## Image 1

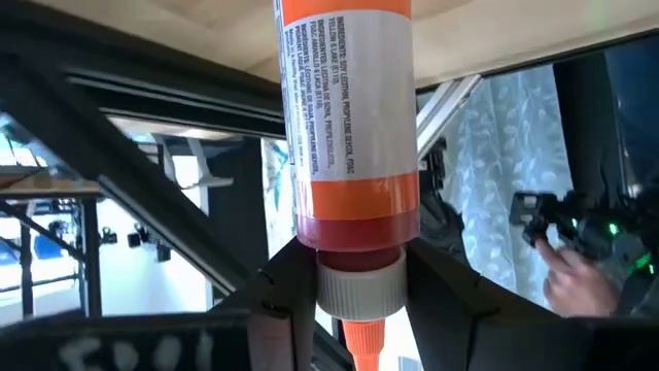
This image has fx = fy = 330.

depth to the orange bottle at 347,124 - 7.8 cm
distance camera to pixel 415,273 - 9.1 cm
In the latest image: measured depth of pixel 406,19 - 8.1 cm
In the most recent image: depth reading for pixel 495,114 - 221.9 cm
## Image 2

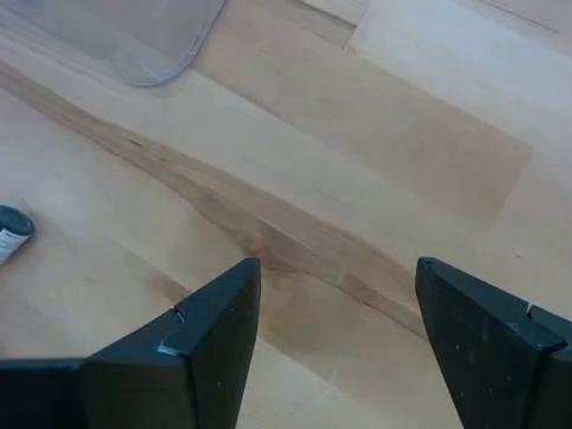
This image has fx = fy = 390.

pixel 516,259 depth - 15.8 cm
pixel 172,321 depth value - 7.1 cm
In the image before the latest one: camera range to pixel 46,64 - 13.0 cm
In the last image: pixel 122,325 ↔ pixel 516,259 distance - 17.7 cm
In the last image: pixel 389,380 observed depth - 16.0 cm
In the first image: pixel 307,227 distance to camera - 8.6 cm
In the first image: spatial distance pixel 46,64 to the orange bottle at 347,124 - 13.1 cm
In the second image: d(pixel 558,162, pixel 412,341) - 10.0 cm
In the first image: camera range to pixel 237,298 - 6.3 cm
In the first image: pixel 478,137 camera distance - 241.9 cm
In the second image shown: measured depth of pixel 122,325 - 18.2 cm
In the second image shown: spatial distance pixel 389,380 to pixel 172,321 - 12.1 cm
